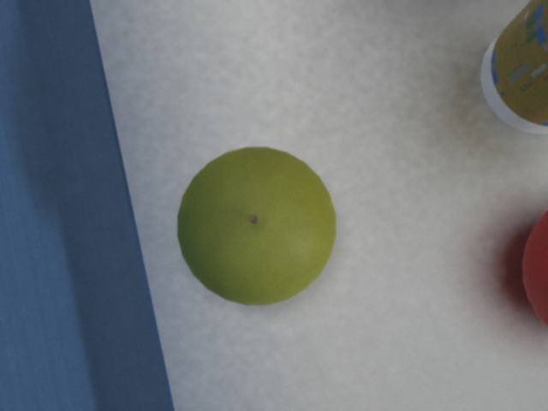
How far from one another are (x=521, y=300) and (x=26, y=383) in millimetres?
201

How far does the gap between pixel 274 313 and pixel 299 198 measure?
0.227ft

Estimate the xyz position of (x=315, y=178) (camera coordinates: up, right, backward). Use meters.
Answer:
(0.010, 0.016, -0.263)

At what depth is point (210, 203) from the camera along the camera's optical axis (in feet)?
0.823

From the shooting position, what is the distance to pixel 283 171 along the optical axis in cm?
25.4

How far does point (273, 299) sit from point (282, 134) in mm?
81

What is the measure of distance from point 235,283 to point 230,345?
0.055 metres

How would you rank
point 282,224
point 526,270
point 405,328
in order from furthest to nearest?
point 405,328 → point 526,270 → point 282,224

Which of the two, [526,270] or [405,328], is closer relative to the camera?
[526,270]

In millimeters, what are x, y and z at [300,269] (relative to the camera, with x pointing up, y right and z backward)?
(-23, 9, -253)

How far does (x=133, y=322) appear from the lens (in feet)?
1.405

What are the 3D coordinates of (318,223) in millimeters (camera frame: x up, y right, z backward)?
(-7, 16, -255)

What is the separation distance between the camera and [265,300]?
0.260 meters

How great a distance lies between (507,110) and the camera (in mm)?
296

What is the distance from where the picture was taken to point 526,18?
25.5 cm

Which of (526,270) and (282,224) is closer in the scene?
(282,224)

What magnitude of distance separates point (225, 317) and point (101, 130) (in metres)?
0.212

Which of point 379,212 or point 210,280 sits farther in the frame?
point 379,212

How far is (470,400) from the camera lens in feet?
0.970

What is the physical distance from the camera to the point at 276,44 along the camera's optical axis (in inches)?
12.25

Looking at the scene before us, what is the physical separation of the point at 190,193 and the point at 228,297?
0.042m

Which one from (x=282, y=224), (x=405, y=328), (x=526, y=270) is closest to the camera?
(x=282, y=224)

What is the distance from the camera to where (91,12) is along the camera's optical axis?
12.34 inches
